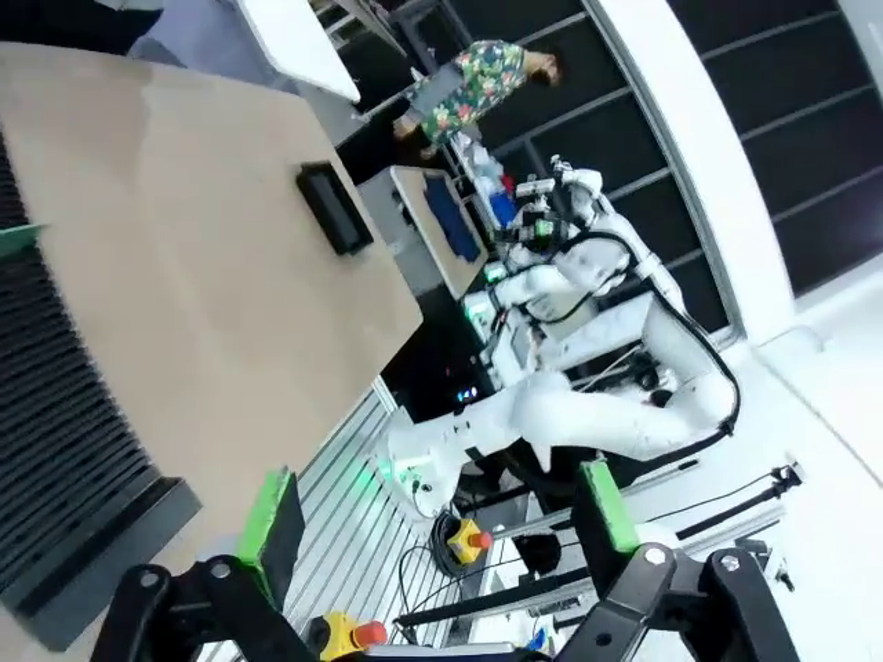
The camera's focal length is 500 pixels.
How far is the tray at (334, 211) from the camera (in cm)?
92.2
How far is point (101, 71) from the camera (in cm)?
44.8
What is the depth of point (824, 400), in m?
3.00
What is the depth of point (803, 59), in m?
3.63
